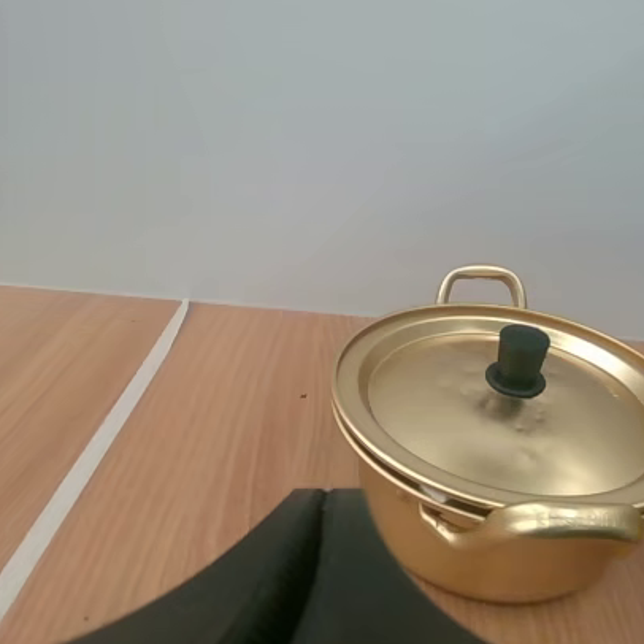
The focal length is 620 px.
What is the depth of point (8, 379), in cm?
38.3
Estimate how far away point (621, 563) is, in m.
0.30
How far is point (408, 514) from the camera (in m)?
0.25
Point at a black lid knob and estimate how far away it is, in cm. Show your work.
Location: (516, 373)
Endpoints: (513, 395), (521, 324)
Apparent span = √((521 - 513)² + (395 - 324)²) = 71 px
Physical span ≈ 3.2 cm
Depth = focal length · physical span / apparent span = 620 · 3.2 / 71 = 27.9 cm
